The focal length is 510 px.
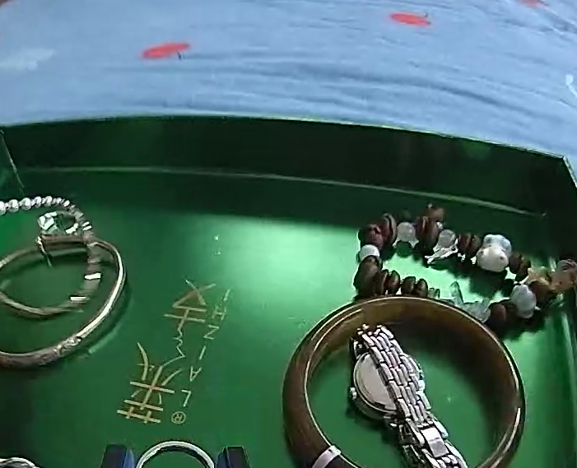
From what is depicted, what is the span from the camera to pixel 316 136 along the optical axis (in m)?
0.228

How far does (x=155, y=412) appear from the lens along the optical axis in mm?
147

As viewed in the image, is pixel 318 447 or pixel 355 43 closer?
pixel 318 447

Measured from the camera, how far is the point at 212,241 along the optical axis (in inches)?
8.28

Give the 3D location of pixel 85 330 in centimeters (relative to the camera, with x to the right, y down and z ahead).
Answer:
(-7.1, 3.3, 16.6)

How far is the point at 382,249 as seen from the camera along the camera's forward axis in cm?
19.7

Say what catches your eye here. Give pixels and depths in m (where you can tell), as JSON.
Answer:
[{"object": "bead bracelet", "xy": [450, 260]}, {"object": "thin silver ring", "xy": [174, 447]}, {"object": "watch", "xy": [397, 400], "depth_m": 0.138}, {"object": "brown bangle", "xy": [328, 467]}, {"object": "chain", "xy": [16, 205]}, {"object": "green tray", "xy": [287, 132], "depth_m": 0.230}]

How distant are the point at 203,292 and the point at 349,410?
2.88 inches

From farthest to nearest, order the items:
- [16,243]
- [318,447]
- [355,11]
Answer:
[355,11] → [16,243] → [318,447]

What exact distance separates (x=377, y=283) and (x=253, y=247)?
55 mm

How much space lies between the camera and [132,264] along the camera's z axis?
20.1 cm

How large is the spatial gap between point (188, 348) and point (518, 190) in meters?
0.161

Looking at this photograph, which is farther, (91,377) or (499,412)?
(91,377)

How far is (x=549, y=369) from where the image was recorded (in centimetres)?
15.9

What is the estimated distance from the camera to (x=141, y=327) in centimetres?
17.5

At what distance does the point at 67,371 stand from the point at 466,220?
0.576 feet

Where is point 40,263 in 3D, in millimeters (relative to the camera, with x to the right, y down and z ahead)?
(-108, 11, 203)

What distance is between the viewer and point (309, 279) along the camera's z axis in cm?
19.2
